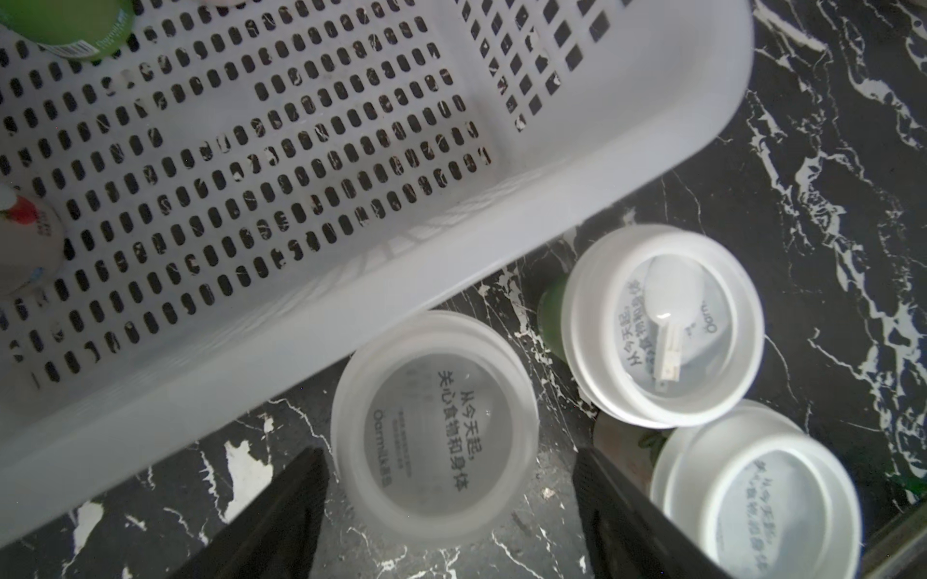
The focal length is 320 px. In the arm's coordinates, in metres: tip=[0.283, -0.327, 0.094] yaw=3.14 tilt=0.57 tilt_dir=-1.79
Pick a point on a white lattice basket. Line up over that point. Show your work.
White lattice basket: at (304, 161)
Spot straight below the gripper: (447, 442)
Offset right in the image ≈ -0.068 m
Offset up in the image ≈ 0.117 m
Image right, in the arm's axes = (cos(yaw), sin(yaw)) = (cos(3.14), sin(3.14)) = (-1.000, 0.002)
Image up, in the arm's axes = (-sin(yaw), cos(yaw)) = (-0.002, -1.000)
Move = offset right × image right + offset up × image up = -0.068 × (-1.000, 0.002) + 0.117 × (-0.002, -1.000) = (0.068, -0.117) m
Target = tip + move = (0.283, -0.327) + (0.068, -0.117) = (0.351, -0.444) m
Length of the move = √(0.068² + (-0.117)²) = 0.135 m
Lined up already (within 0.02 m)? 0.135 ≥ 0.02, so no
